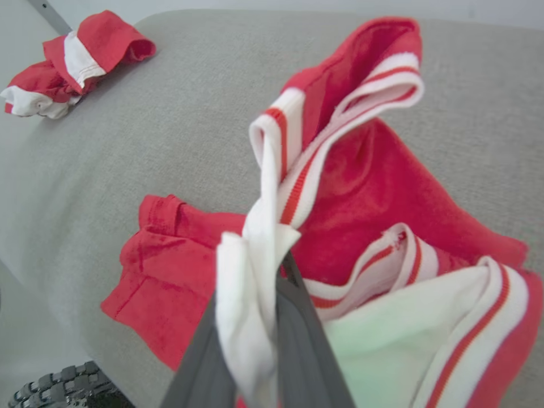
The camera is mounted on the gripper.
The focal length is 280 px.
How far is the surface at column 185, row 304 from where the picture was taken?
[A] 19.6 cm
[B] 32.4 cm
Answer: [A] 19.6 cm
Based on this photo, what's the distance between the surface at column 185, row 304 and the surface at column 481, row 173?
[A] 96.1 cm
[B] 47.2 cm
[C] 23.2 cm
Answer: [C] 23.2 cm
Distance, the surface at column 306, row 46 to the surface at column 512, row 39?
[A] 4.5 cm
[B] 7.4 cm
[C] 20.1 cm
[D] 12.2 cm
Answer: [C] 20.1 cm
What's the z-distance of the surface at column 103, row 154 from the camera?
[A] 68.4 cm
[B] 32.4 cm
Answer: [B] 32.4 cm
